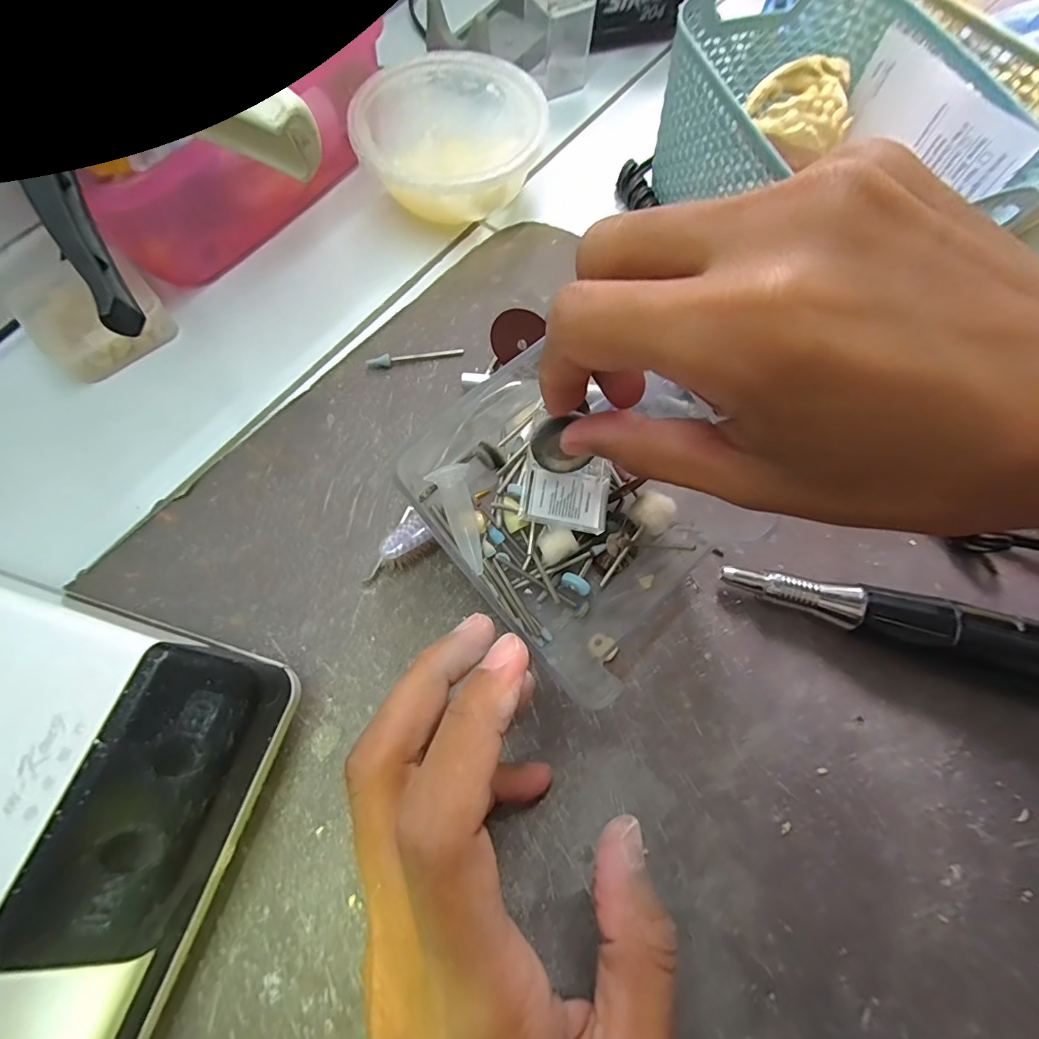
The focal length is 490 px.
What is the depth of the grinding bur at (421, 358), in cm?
24.8
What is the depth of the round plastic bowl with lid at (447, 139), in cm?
27.5
